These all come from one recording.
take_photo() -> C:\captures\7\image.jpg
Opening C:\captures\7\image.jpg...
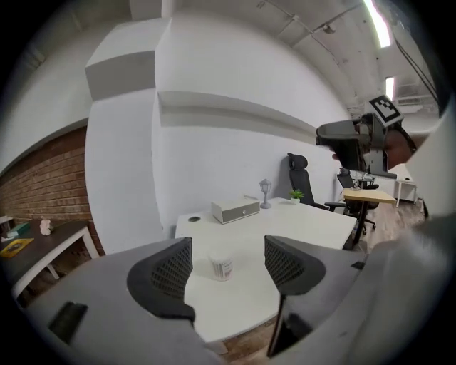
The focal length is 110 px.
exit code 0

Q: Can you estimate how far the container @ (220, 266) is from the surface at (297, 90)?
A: approximately 1.586 meters
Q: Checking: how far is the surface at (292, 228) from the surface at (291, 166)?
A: approximately 0.766 meters
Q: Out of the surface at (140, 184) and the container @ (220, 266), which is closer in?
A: the container @ (220, 266)
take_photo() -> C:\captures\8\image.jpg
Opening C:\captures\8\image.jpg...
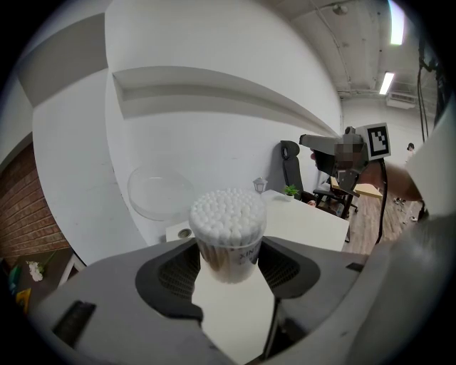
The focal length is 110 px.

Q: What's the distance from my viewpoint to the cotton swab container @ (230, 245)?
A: approximately 0.065 meters
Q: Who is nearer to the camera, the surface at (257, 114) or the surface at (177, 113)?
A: the surface at (177, 113)
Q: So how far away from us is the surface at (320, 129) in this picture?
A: approximately 1.560 meters
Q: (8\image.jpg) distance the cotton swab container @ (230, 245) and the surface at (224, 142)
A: approximately 0.649 meters
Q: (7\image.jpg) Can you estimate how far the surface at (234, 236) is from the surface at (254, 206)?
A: approximately 0.230 meters
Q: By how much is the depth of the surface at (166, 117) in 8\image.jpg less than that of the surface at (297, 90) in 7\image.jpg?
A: 0.416 meters
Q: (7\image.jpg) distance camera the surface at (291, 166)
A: approximately 0.989 meters
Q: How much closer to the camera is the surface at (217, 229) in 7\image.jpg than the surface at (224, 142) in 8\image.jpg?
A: 0.197 meters
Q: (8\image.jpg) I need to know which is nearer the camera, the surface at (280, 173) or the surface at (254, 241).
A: the surface at (254, 241)
